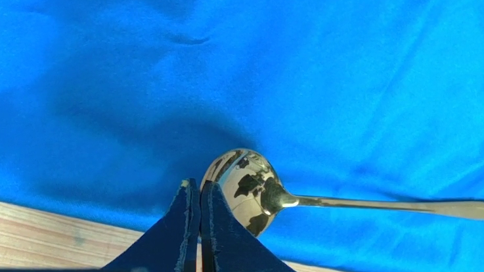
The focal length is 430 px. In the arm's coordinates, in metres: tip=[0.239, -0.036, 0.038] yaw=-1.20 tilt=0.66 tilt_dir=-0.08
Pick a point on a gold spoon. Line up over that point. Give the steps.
Gold spoon: pixel (257, 196)
Spot straight below the gripper: (177, 160)
Error right in the picture ≈ 0.023 m
Error up in the picture ≈ -0.006 m
Picture right, in the arm's axes = (cos(yaw), sin(yaw)) = (cos(-1.20), sin(-1.20)) = (0.362, -0.932)
Picture up, in the arm's axes = (-sin(yaw), cos(yaw)) = (0.932, 0.362)
Move = error right × picture right + error up × picture up = 0.023 × (0.362, -0.932) + (-0.006) × (0.932, 0.362) = (0.003, -0.024) m
New position = tip + move = (0.239, -0.036) + (0.003, -0.024) = (0.242, -0.060) m
Length of the move = √(0.003² + (-0.024)²) = 0.024 m
Lined up before the move (within 0.02 m)? 0.024 ≥ 0.02, so no
